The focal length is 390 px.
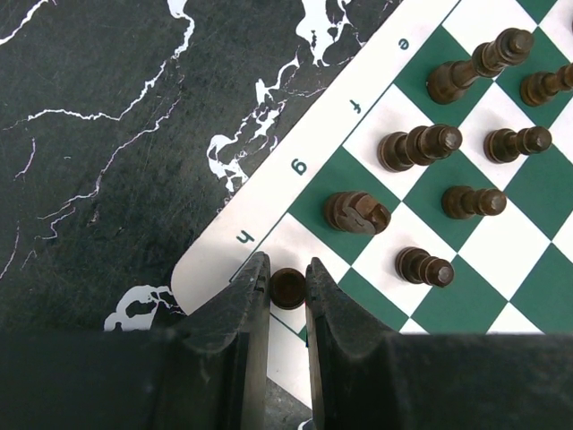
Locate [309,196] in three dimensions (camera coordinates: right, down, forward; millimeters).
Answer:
(10, -8, 164)

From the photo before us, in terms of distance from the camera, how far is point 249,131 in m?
0.161

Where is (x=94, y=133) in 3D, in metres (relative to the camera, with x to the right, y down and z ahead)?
(-0.074, -0.032, 0.150)

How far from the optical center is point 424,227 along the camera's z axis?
6.83 inches

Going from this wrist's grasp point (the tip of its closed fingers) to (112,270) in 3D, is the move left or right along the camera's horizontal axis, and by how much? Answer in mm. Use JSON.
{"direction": "left", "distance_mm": 69}

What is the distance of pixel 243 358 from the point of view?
0.062 metres

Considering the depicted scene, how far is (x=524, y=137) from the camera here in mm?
157

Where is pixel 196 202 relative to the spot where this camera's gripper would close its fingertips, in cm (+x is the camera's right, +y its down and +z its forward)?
(-3.7, -2.4, 0.8)

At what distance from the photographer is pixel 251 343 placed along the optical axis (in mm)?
73

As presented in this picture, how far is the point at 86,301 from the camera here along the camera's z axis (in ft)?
0.494

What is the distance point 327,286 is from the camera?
0.352 feet

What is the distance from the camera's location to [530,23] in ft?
0.598

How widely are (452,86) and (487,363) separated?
0.511 feet

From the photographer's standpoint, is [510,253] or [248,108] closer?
[248,108]

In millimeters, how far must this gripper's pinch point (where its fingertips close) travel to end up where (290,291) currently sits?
13

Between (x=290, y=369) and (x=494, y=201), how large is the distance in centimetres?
10.8

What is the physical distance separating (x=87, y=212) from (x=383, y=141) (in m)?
0.123

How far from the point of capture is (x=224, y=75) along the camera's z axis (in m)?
0.159

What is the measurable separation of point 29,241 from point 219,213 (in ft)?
0.236

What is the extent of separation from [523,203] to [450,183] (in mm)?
40

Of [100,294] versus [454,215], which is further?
[454,215]

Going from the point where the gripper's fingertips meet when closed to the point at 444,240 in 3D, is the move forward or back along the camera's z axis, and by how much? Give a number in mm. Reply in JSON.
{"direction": "forward", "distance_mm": 26}

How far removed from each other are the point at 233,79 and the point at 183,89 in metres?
0.020

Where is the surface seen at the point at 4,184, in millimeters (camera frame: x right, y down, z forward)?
(-105, -12, 145)
